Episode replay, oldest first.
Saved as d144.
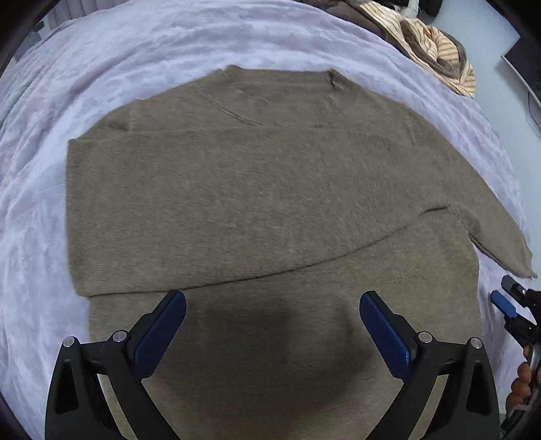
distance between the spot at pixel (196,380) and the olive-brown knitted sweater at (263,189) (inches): 6
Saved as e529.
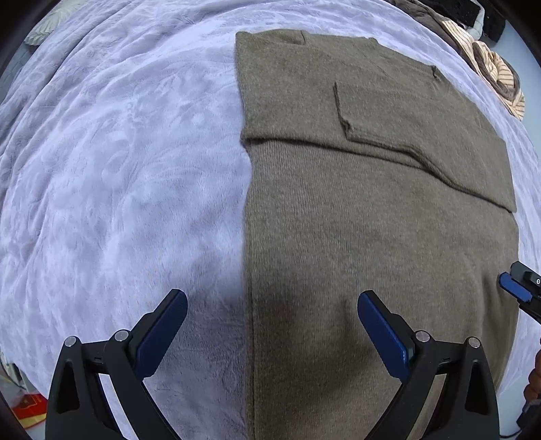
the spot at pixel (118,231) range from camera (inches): 5
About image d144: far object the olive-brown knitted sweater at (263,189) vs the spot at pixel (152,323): olive-brown knitted sweater at (263,189)
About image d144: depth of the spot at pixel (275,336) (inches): 5
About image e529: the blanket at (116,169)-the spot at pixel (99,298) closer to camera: spot at pixel (99,298)
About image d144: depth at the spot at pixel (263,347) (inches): 5
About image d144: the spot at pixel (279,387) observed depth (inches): 4
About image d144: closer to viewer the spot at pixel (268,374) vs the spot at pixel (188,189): spot at pixel (268,374)
